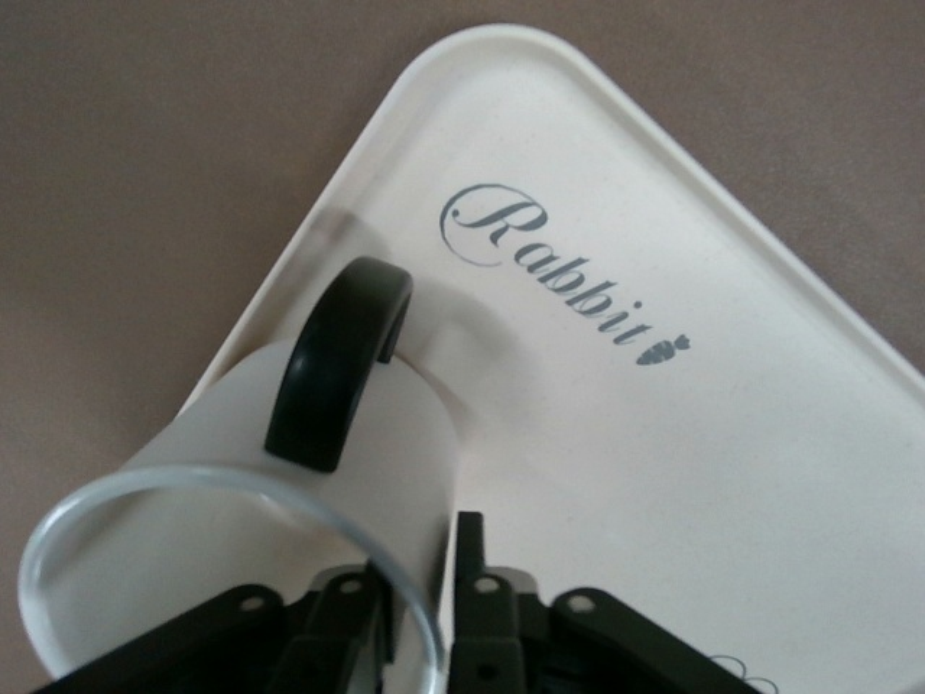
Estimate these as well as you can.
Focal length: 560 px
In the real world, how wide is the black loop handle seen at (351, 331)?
~0.016m.
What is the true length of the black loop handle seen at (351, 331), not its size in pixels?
~0.051m.
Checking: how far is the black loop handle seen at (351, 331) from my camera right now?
~0.115m.
